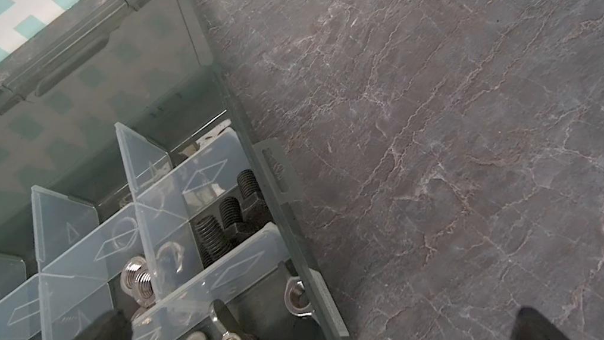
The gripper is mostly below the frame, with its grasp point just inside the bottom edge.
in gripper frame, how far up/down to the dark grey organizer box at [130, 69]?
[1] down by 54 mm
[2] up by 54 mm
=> 1
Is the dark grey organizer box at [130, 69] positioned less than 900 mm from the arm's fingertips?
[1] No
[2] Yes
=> 2
